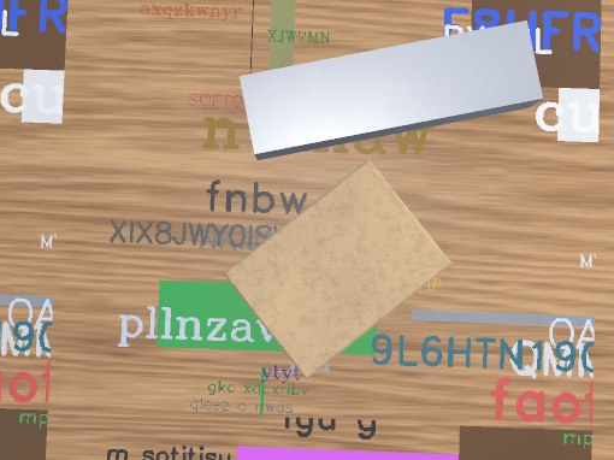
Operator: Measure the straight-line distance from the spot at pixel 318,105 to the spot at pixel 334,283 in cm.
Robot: 7
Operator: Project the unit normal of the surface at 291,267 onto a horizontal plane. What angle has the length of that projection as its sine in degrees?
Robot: 0
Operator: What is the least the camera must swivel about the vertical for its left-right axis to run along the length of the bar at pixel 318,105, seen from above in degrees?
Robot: 11
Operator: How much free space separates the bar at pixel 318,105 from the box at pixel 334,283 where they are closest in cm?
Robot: 1
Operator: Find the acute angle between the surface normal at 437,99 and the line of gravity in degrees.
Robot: 0
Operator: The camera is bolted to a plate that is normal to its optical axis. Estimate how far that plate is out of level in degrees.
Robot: 2
